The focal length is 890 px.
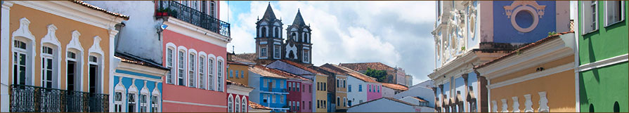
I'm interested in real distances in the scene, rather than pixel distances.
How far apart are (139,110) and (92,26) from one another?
13.6 ft

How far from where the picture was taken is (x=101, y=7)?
86.0ft

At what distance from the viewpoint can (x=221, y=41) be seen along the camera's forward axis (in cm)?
3225

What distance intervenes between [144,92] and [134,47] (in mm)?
2602

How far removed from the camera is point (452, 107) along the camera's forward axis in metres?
41.8

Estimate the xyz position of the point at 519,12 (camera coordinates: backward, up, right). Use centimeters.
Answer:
(-3522, 172, 808)

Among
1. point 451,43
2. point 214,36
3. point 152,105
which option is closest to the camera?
point 152,105

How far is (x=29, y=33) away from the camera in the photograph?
731 inches

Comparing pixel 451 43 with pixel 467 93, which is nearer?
pixel 467 93

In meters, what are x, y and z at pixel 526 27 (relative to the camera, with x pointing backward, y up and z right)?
(-34.81, 1.13, 8.29)

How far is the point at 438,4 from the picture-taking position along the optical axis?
156 feet

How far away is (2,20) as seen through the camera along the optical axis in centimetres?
1753

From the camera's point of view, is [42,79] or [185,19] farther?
[185,19]

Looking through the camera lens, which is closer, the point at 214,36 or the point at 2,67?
the point at 2,67

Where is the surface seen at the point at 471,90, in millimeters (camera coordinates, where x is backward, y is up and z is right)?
(-34812, -1345, 6120)

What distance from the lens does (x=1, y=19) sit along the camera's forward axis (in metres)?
17.5

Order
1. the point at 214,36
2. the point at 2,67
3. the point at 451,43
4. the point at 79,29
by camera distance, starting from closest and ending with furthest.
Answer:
the point at 2,67
the point at 79,29
the point at 214,36
the point at 451,43

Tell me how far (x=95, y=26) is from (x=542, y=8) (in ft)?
63.2

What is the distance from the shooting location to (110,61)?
21953 millimetres

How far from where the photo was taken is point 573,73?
60.7 ft

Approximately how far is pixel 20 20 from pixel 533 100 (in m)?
12.3

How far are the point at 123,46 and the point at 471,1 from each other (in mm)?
15693

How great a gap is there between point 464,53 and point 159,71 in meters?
15.9
